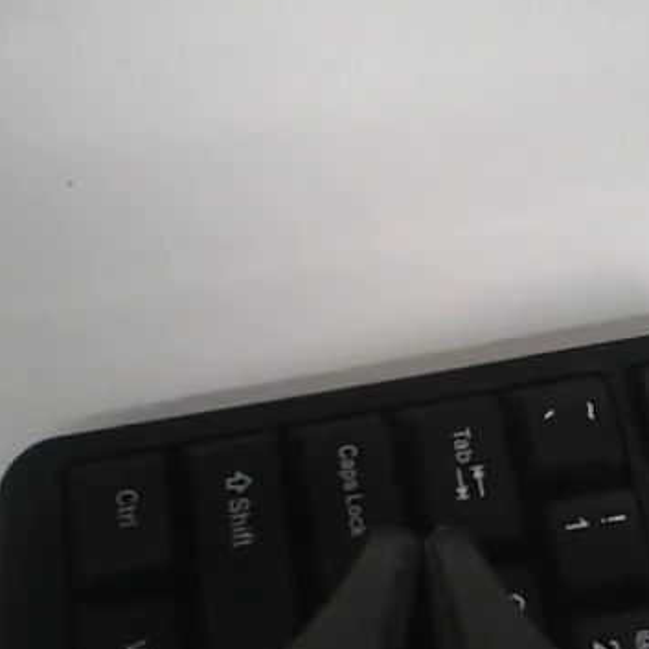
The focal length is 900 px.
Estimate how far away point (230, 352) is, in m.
0.179
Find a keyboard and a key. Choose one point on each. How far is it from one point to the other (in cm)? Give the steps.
Keyboard: pixel (633, 480), depth ≈ 15.0 cm
Key: pixel (118, 499), depth ≈ 15.1 cm
Gap across the image ≈ 8.6 cm
Depth gap = 15.1 - 15.0 = 0.1 cm
Distance = √(gap across the image² + depth gap²) = √(8.6² + 0.1²) = 8.6 cm
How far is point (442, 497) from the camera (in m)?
0.148
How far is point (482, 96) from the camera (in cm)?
19.7
